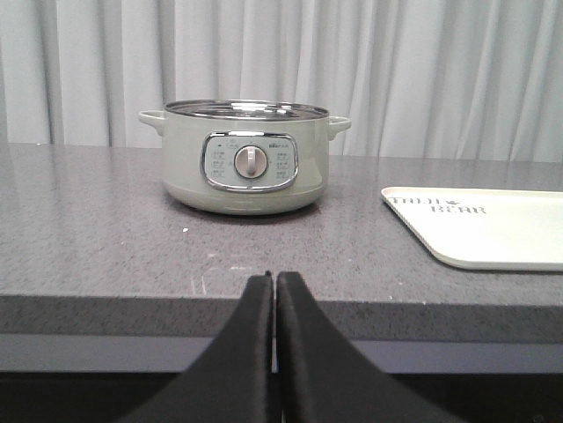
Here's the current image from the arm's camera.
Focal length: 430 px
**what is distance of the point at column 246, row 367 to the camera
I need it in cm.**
~7.4cm

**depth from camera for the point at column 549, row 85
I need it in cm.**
~98.4cm

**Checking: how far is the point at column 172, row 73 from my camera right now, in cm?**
~95.4cm

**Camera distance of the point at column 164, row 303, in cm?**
~38.5cm

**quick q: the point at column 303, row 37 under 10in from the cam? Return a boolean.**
false

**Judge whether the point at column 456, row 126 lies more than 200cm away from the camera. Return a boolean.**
false

